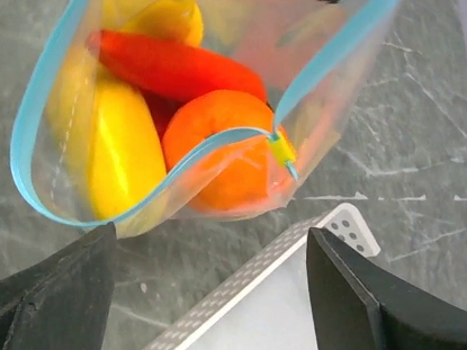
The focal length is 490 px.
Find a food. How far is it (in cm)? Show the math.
Pixel: (178, 71)
Endpoints: (167, 98), (183, 44)
Apparent size = √((183 - 167)² + (98 - 44)²) = 56 px
Real size ≈ 3.3 cm
Distance = focal length × real size / apparent size = 490 × 3.3 / 56 = 28.9 cm
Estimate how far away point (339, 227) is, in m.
0.500
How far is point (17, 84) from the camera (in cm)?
42.4
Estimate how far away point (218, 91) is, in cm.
28.4
